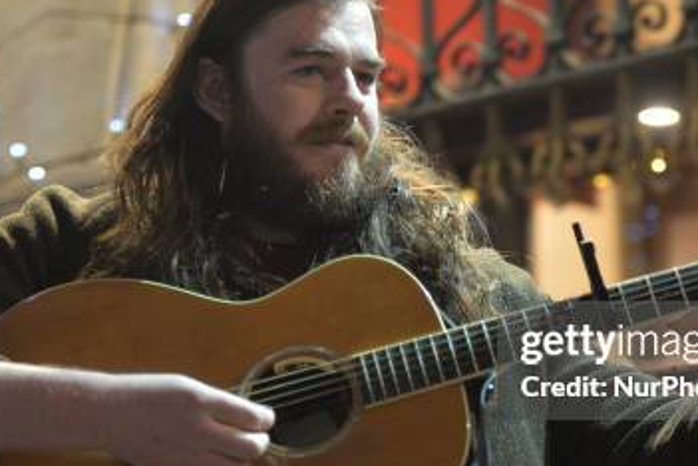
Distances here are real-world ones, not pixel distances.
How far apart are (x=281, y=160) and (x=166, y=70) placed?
288 mm

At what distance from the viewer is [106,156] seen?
8.03 ft

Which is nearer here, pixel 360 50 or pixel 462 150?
pixel 360 50

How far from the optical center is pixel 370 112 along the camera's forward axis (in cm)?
219

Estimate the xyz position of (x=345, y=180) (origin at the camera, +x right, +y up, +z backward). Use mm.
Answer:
(-5, 64, -2180)

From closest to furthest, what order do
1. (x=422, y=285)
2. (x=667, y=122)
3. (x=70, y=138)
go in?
(x=422, y=285) < (x=667, y=122) < (x=70, y=138)

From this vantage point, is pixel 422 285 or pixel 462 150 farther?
pixel 462 150

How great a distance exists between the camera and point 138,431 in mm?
1937

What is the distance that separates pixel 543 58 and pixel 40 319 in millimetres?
2574

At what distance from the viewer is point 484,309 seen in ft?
7.00

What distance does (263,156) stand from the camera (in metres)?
2.23

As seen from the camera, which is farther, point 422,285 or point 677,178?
point 677,178

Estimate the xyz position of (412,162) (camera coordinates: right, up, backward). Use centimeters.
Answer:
(9, 9, -241)

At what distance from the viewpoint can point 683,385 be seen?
2.12 metres

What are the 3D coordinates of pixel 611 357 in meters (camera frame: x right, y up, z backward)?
(0.31, -0.15, -2.11)

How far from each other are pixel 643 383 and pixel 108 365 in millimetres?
624

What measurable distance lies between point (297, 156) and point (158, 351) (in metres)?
0.30

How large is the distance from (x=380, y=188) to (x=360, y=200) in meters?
0.04

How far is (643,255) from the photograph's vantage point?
4427mm

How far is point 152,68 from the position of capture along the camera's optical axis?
514 centimetres

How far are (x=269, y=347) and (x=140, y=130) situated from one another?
465 millimetres

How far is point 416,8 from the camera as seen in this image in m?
4.86

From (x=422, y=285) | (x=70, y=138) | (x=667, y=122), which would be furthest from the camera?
(x=70, y=138)
